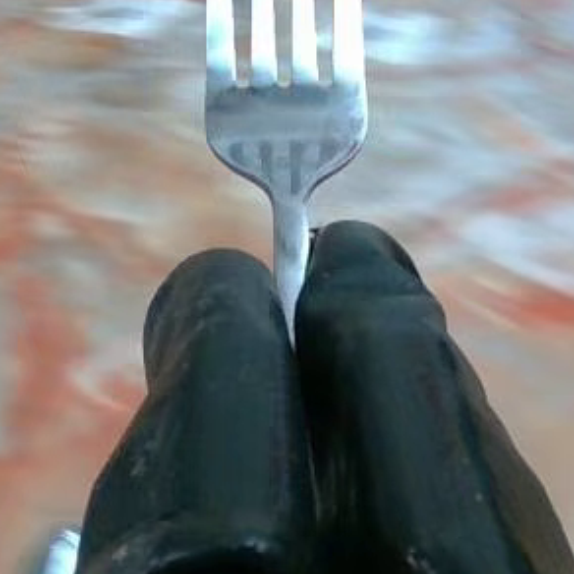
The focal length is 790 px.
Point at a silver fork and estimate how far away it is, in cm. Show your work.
Position in the image: (284, 130)
Edge pixels: (207, 129), (366, 129)
Apparent size = 366 - 207 = 159 px
Physical size ≈ 2.2 cm
Distance = focal length · physical size / apparent size = 790 · 2.2 / 159 = 10.9 cm
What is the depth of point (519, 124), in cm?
43.5
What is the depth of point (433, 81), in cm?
49.7
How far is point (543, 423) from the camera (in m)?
0.249
